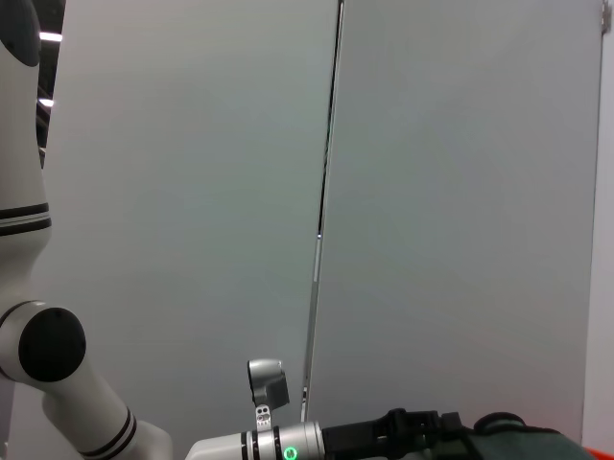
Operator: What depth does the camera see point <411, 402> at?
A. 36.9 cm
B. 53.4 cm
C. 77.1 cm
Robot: C.
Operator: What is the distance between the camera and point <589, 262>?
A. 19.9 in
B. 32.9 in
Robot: B.
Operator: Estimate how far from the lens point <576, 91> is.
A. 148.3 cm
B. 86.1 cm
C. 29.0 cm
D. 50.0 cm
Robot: B.
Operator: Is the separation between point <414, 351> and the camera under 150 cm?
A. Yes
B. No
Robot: A.
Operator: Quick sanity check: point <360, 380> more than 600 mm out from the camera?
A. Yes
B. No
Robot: A.
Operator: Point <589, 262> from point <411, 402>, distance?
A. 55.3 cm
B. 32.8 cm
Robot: B.
